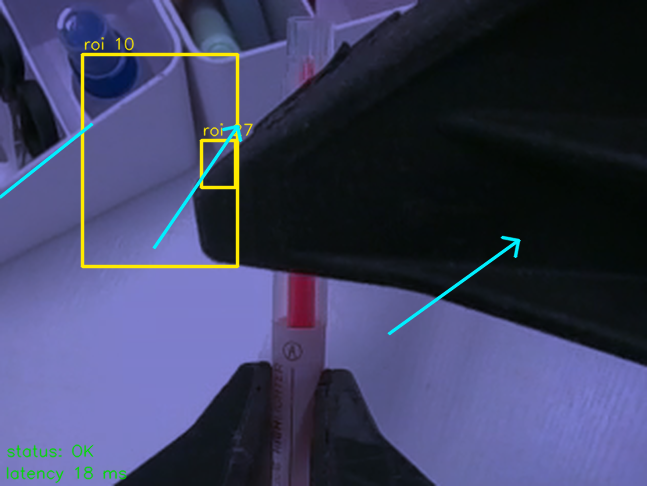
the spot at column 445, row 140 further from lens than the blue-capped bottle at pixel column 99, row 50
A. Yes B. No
B. No
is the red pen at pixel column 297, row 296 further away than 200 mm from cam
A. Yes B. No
B. No
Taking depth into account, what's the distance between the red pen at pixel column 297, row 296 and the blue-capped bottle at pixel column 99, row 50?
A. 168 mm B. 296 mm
A. 168 mm
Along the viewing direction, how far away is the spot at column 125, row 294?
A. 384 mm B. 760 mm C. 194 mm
A. 384 mm
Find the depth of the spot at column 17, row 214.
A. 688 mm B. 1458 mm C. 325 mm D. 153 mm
C. 325 mm
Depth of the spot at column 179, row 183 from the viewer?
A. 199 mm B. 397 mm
B. 397 mm
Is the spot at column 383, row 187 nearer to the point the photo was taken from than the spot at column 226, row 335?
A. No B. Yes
B. Yes
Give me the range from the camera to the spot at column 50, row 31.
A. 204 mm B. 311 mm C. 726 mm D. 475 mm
B. 311 mm
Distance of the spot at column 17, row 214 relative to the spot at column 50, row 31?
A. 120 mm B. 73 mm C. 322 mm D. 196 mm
B. 73 mm
